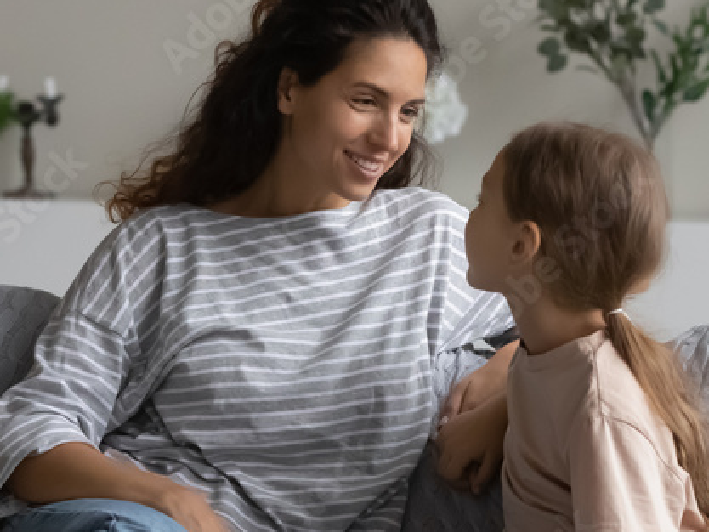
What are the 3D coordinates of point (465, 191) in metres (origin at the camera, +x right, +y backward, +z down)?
(0.29, -3.98, -0.19)

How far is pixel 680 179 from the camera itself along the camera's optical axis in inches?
158

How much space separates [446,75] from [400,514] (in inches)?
86.9

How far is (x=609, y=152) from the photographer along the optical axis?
166 centimetres

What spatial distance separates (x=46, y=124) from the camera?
4.09 metres

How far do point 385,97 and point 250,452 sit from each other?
0.47m

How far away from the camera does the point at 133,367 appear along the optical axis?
6.23 ft

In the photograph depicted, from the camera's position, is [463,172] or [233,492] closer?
[233,492]

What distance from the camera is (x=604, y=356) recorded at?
5.31 ft

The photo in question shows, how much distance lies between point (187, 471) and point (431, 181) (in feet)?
2.13

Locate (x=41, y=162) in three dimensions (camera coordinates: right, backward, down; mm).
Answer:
(-842, -4139, -279)

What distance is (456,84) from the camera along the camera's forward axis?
13.0 feet

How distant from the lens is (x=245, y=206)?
2.03m

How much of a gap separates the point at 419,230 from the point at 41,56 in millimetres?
2400

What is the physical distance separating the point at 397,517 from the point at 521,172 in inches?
17.9

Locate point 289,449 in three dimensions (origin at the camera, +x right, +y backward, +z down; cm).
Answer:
(-8, -183, 22)

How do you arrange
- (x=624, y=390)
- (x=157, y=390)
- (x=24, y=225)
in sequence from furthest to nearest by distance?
(x=24, y=225) > (x=157, y=390) > (x=624, y=390)

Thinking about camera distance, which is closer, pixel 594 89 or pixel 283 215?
pixel 283 215

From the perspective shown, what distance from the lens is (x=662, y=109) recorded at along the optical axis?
151 inches

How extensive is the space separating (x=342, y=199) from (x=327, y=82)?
176 mm

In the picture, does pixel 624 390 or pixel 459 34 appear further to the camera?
pixel 459 34

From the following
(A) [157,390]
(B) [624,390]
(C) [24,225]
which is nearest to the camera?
(B) [624,390]

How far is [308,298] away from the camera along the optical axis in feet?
6.30
